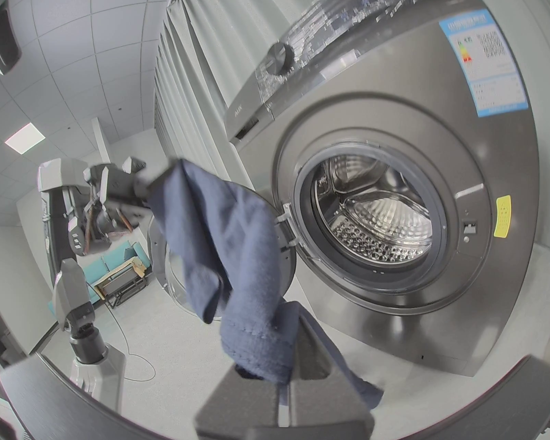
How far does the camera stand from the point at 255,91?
1.073ft

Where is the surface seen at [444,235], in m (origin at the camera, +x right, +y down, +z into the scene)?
(0.247, 0.025, 0.198)

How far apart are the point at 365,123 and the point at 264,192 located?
337 mm

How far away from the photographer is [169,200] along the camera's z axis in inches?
7.27

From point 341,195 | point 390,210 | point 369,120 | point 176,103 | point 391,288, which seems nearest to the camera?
point 369,120

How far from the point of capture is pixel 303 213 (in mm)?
445

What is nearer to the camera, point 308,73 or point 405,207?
point 308,73

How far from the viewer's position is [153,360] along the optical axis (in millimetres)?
779

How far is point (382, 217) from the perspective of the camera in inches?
22.49

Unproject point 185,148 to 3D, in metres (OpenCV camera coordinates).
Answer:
(-1.126, -0.896, 2.005)

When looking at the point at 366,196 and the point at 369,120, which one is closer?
the point at 369,120

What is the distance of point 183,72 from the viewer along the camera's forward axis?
4.002ft

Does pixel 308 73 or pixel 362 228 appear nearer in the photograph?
pixel 308 73

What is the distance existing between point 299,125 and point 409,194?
413mm

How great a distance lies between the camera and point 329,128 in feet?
0.89

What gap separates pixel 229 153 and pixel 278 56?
1.23 metres

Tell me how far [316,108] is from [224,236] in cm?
25.4

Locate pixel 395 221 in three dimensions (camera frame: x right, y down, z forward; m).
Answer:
(0.410, 0.007, 0.537)

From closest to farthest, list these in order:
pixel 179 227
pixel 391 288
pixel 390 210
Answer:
1. pixel 179 227
2. pixel 391 288
3. pixel 390 210

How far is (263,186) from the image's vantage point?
0.50 metres

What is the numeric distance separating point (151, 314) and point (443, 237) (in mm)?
2032

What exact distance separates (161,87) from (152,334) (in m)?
2.87

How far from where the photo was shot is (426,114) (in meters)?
0.15
